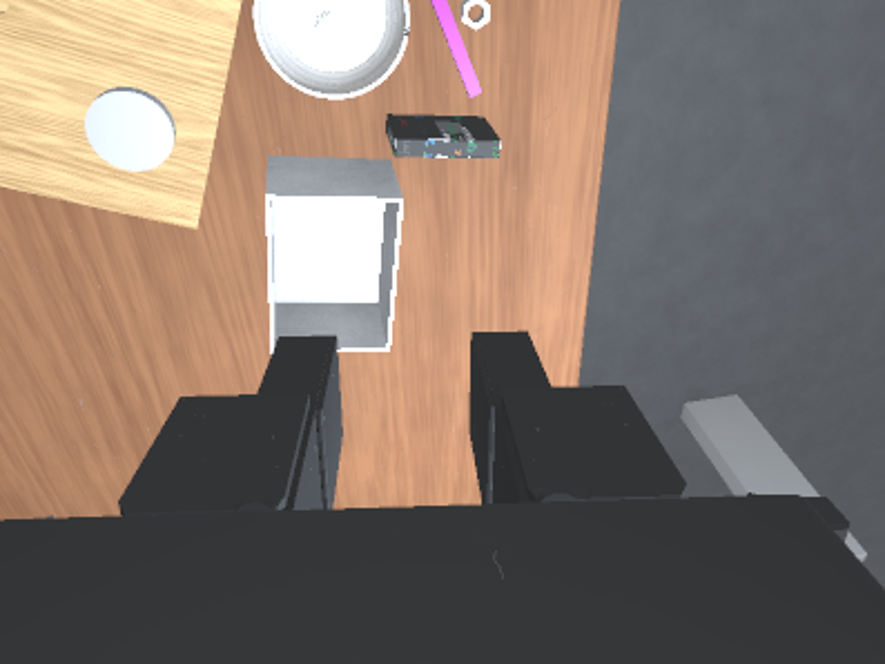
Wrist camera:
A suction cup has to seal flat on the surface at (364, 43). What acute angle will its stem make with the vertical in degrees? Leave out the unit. 2
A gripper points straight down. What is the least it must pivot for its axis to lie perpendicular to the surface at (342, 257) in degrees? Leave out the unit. 0
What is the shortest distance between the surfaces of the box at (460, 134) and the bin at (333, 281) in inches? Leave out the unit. 0.8
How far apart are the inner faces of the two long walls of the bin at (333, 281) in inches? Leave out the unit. 3.0
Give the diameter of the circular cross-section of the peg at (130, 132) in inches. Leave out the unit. 1.9
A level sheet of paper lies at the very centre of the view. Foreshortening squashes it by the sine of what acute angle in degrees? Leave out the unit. 52
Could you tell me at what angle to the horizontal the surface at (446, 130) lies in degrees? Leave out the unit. 89
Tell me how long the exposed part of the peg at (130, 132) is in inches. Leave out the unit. 0.3
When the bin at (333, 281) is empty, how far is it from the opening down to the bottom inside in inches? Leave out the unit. 2.3
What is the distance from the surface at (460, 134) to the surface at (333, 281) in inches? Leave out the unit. 5.9
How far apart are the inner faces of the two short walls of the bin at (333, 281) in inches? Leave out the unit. 4.3
